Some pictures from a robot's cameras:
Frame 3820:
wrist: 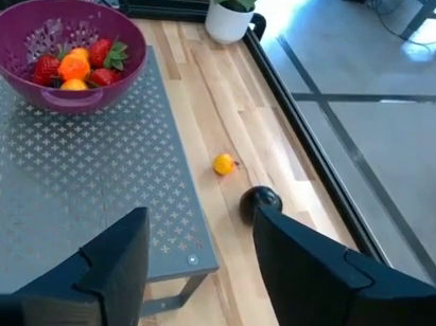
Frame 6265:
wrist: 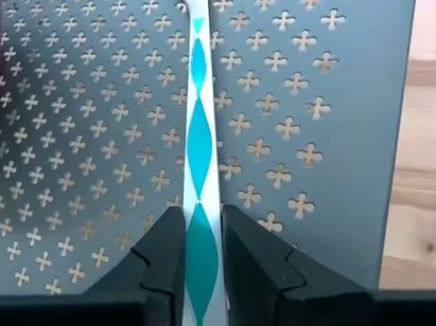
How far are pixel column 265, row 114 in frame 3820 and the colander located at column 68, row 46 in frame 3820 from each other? 15.6 inches
